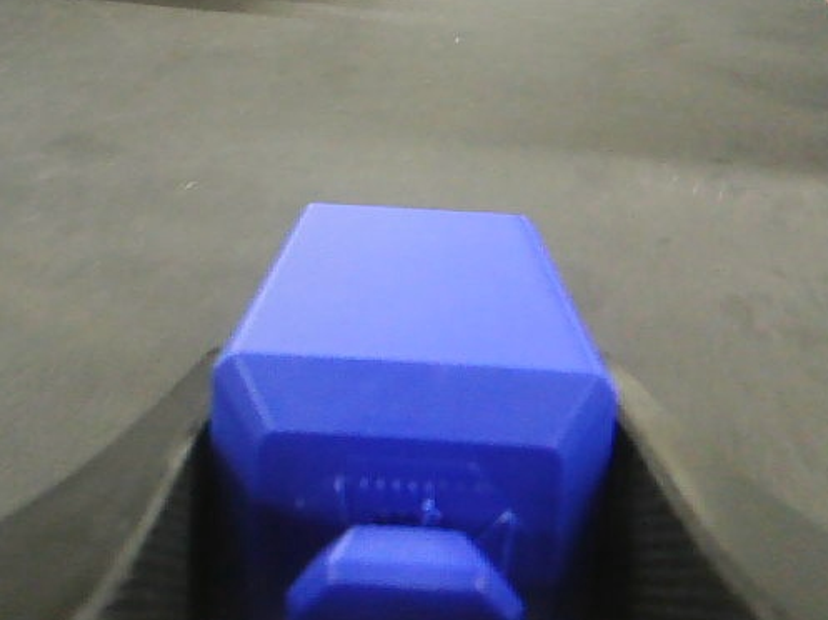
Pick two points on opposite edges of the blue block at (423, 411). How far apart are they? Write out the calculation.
True size ~ 4.7 cm
Endpoints: (212, 421), (614, 403)
Size in pixels = sqrt((614 - 212)**2 + (421 - 403)**2) = 402 px
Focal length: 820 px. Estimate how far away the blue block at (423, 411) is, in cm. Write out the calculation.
Distance = focal length * true size / size in pixels = 820 * 4.7 / 402 = 9.6 cm
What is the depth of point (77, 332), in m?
0.515
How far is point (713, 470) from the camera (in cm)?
9.3
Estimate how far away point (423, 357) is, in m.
0.097
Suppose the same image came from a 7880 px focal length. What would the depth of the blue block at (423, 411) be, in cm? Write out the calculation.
Distance = focal length * true size / size in pixels = 7880 * 4.7 / 402 = 92.1 cm
